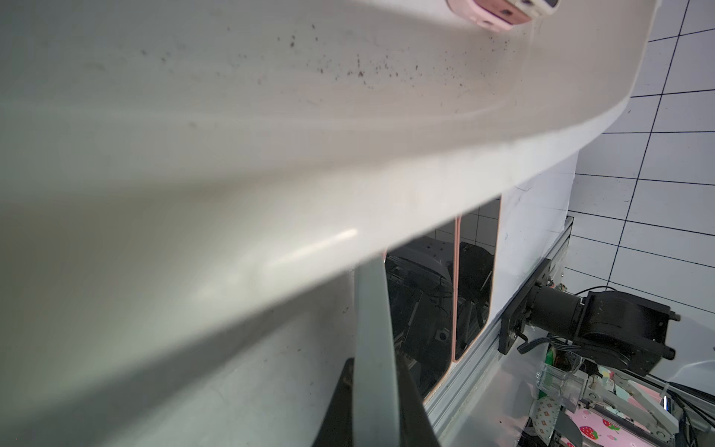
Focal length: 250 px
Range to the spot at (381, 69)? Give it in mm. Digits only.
100
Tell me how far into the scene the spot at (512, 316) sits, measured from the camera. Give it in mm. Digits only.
360
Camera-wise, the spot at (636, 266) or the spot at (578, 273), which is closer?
spot at (636, 266)
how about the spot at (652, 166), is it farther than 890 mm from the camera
No
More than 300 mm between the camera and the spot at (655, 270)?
Yes
